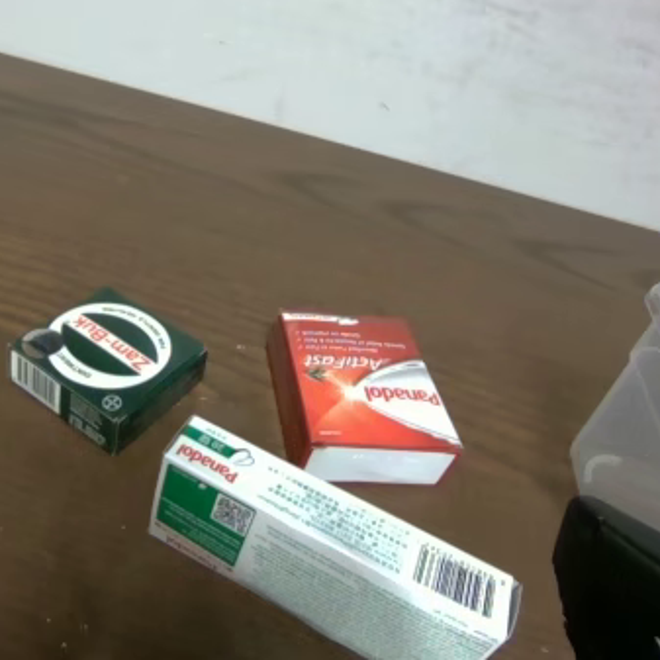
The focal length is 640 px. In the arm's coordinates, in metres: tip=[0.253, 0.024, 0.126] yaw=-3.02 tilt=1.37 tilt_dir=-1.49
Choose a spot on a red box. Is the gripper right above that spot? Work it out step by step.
Red box: pixel (363, 414)
Where the gripper would land: below the picture
Error right in the picture: about 0.079 m
Error up in the picture: about 0.139 m
Picture right, in the arm's axes = (cos(yaw), sin(yaw)) = (cos(-3.02), sin(-3.02)) = (-0.993, -0.121)
Picture up, in the arm's axes = (-sin(yaw), cos(yaw)) = (0.121, -0.993)
Move = error right * picture right + error up * picture up = 0.079 * (-0.993, -0.121) + 0.139 * (0.121, -0.993) = (-0.062, -0.148) m
New position = tip + move = (0.253, 0.024) + (-0.062, -0.148) = (0.191, -0.124) m
Length of the move = sqrt((-0.062)^2 + (-0.148)^2) = 0.160 m
Lined up (within 0.02 m)? 0.160 >= 0.02, so no
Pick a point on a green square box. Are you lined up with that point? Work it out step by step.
Green square box: pixel (106, 365)
Where the gripper would land: below the picture
Error right in the picture: about -0.035 m
Error up in the picture: about 0.149 m
Picture right, in the arm's axes = (cos(yaw), sin(yaw)) = (cos(-3.02), sin(-3.02)) = (-0.993, -0.121)
Picture up, in the arm's axes = (-sin(yaw), cos(yaw)) = (0.121, -0.993)
Move = error right * picture right + error up * picture up = -0.035 * (-0.993, -0.121) + 0.149 * (0.121, -0.993) = (0.053, -0.144) m
New position = tip + move = (0.253, 0.024) + (0.053, -0.144) = (0.306, -0.120) m
Length of the move = sqrt(0.053^2 + (-0.144)^2) = 0.153 m
Lined up (within 0.02 m)? 0.153 >= 0.02, so no
